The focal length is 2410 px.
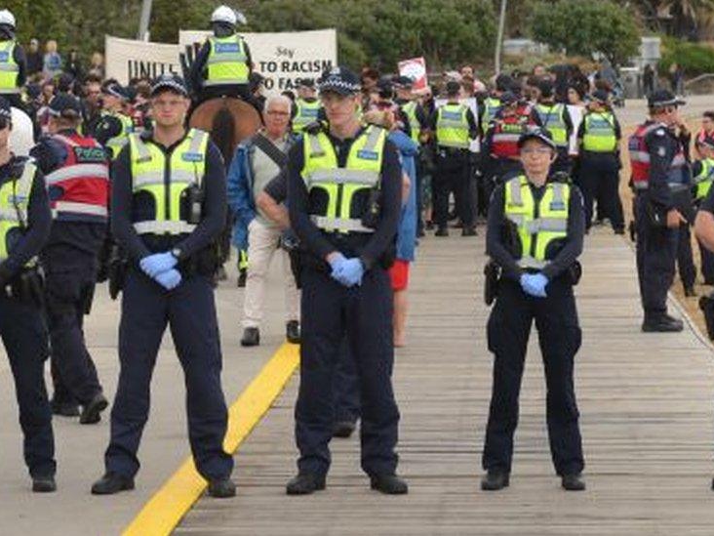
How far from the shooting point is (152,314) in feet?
37.6

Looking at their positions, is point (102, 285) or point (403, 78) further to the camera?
point (403, 78)

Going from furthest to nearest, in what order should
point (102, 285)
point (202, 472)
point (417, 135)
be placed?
point (417, 135) → point (102, 285) → point (202, 472)

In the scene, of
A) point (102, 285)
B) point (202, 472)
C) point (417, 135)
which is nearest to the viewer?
point (202, 472)

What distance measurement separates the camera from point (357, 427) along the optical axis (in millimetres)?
13337

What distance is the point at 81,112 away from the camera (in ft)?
46.0

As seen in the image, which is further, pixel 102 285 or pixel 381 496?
pixel 102 285

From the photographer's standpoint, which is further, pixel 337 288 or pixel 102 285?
pixel 102 285

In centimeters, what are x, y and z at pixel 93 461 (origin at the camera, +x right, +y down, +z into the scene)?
(-136, 99, 1238)

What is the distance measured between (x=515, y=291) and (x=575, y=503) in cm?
109

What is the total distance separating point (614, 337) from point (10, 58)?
782cm

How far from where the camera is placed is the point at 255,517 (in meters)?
11.0

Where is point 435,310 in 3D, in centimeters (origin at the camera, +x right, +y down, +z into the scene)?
(65, 35, 1989)

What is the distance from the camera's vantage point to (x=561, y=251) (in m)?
11.6

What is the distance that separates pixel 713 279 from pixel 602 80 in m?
8.35

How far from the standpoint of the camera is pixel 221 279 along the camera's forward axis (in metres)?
21.7

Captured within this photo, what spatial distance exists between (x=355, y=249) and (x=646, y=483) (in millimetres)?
1838

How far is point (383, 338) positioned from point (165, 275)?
1119 mm

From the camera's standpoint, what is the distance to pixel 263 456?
41.3 ft

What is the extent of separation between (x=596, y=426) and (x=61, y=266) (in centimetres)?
315

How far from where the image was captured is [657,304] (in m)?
18.3

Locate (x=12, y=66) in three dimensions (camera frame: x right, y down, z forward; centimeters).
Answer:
(-334, -195, 2333)

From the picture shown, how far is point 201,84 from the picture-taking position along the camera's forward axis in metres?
20.5
